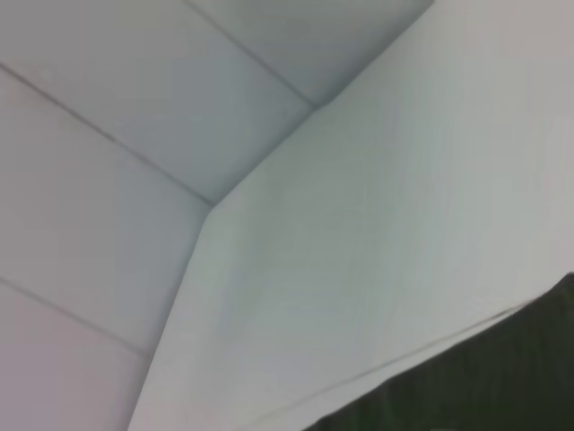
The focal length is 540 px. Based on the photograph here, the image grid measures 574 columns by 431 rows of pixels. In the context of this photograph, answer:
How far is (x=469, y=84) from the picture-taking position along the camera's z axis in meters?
0.600

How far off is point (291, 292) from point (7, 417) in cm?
50.1

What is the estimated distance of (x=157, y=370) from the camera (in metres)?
0.945

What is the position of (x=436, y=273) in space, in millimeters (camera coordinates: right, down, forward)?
(124, 48, 469)

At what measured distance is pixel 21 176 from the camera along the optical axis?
101.6 cm

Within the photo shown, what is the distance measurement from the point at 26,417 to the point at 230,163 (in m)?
0.599

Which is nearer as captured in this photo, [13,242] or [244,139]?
[13,242]

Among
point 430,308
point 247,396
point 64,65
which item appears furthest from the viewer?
point 64,65

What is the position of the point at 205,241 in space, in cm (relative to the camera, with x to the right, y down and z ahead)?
(-18.2, 5.0, 114.8)

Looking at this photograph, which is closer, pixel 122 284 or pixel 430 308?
pixel 430 308

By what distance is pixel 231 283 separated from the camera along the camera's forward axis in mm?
877

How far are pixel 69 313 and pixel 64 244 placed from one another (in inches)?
5.18

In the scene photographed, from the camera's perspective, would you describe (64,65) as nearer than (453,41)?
No

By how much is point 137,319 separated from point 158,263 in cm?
12.9

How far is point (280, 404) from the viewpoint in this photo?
0.558 meters

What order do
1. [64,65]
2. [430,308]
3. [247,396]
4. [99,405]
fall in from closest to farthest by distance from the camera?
[430,308]
[247,396]
[99,405]
[64,65]

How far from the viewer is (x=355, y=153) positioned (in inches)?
29.67

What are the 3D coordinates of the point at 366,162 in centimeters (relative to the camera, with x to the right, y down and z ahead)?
(9.7, -7.2, 70.9)

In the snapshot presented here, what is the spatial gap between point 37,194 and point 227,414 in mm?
612

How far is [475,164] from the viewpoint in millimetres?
509

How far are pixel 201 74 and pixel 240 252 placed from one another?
1.147 ft

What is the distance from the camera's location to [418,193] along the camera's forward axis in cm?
56.3

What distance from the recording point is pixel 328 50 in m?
0.935
